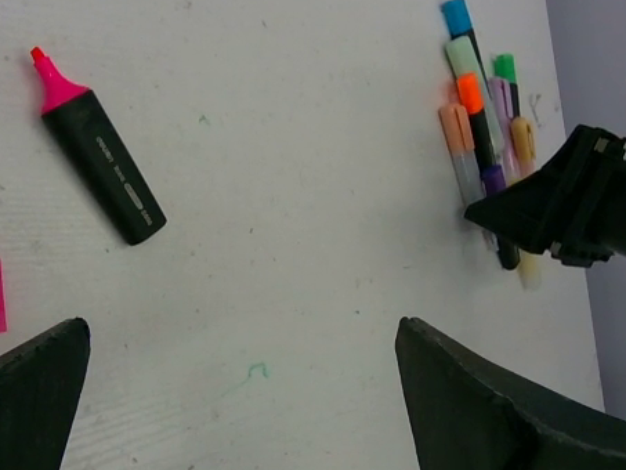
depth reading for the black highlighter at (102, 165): 24.3 cm
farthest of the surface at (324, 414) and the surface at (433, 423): the surface at (324, 414)
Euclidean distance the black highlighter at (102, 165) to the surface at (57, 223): 3.4 cm
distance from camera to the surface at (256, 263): 32.0 cm
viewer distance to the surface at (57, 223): 23.8 cm
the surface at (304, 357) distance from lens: 34.0 cm
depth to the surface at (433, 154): 48.1 cm
